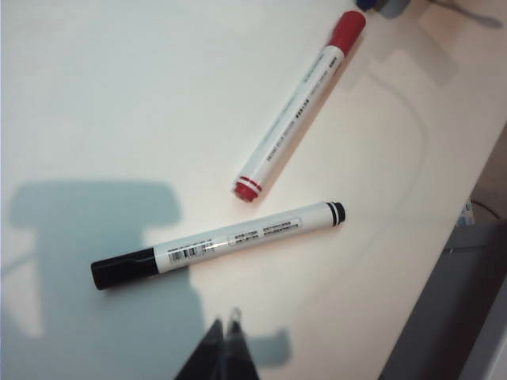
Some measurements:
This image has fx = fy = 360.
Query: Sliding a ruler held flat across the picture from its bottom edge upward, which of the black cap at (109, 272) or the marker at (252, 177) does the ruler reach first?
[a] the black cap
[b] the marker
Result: [a] the black cap
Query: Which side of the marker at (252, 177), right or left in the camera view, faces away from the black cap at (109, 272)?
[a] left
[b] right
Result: [b] right
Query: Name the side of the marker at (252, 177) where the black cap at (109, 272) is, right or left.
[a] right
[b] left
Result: [b] left
